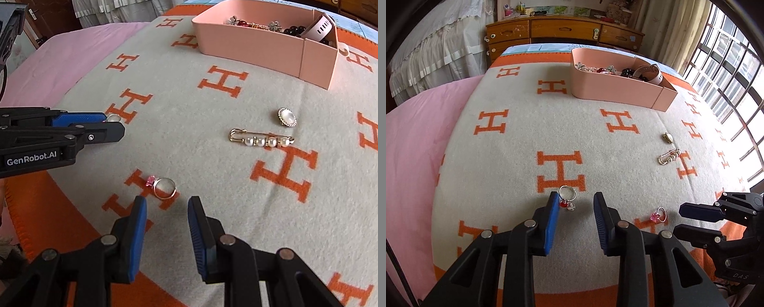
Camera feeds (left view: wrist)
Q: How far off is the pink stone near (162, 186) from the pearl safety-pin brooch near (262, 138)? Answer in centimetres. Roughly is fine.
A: 9 centimetres
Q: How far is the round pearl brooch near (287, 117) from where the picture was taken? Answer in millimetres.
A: 154 millimetres
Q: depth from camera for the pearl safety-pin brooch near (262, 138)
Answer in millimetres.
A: 149 millimetres
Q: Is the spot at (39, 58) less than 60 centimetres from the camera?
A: no
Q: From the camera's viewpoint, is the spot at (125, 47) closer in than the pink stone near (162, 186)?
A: no
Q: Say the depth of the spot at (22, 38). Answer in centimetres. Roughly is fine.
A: 141 centimetres
